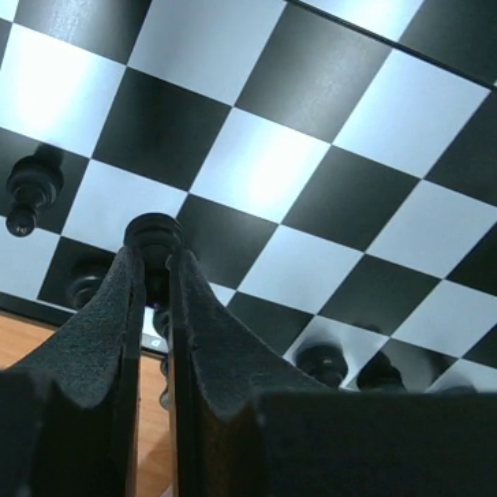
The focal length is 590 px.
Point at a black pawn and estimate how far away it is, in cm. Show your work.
Pixel: (34, 185)
Endpoints: (5, 185), (48, 207)
Apparent span = √((48 − 5)² + (207 − 185)²) = 48 px
True span ≈ 1.4 cm
Depth = focal length × true span / apparent span = 590 × 1.4 / 48 = 17.2 cm
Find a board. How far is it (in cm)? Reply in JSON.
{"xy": [376, 62], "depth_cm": 15.7}
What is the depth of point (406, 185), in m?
0.179
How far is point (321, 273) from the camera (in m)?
0.200
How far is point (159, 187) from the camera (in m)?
0.181
